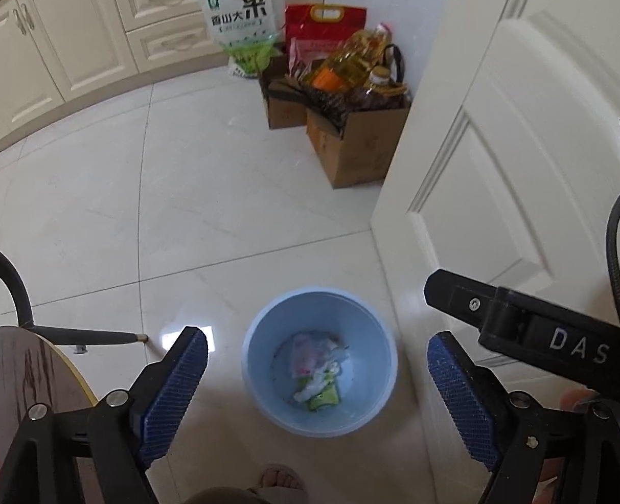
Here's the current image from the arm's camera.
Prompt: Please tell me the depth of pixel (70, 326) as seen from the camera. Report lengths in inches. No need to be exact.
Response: 29 inches

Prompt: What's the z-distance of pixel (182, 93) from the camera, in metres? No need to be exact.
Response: 1.13 metres

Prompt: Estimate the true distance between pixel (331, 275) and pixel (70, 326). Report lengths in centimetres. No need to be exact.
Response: 77 centimetres

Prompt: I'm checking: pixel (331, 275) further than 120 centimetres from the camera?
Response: Nope

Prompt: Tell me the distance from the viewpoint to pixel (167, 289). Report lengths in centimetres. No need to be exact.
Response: 80 centimetres

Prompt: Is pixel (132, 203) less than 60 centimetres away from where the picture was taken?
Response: Nope

